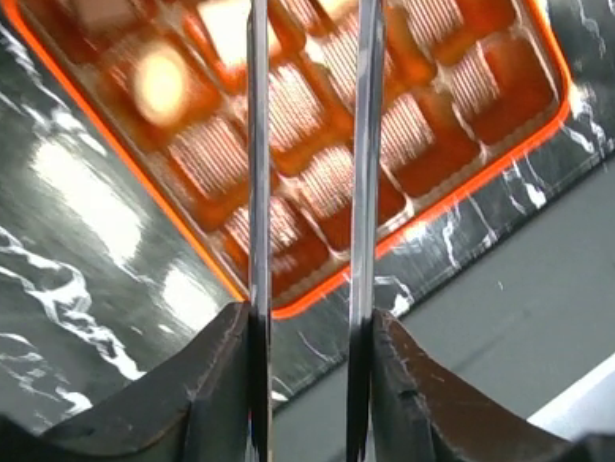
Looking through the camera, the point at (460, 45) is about thirty-one centimetres away.
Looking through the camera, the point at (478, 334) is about thirty-eight centimetres away.
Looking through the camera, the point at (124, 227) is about thirty-two centimetres away.
